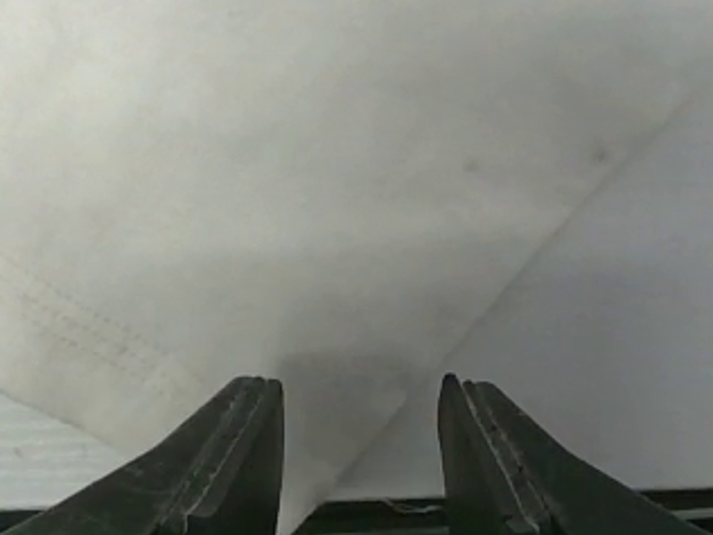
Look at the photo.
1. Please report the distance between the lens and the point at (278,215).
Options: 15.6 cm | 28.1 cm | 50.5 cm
15.6 cm
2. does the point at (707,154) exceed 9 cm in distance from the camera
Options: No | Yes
Yes
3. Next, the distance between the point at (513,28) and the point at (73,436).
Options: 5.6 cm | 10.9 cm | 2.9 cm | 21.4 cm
10.9 cm
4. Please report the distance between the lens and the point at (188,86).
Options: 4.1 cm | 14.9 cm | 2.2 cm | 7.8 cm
14.9 cm
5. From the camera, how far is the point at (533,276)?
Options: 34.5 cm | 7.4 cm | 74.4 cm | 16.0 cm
16.0 cm
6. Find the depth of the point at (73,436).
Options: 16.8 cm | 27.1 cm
16.8 cm
